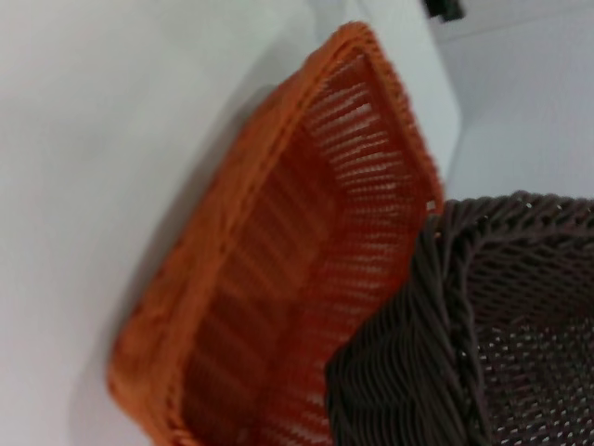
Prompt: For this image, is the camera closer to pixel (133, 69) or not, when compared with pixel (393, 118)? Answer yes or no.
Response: Yes

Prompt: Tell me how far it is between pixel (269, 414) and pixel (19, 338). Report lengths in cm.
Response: About 19.3 centimetres

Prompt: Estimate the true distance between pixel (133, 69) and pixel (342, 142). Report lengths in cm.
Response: About 19.4 centimetres

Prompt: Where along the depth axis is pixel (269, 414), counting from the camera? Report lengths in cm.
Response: About 40.8 centimetres

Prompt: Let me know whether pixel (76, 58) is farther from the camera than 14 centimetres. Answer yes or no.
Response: Yes

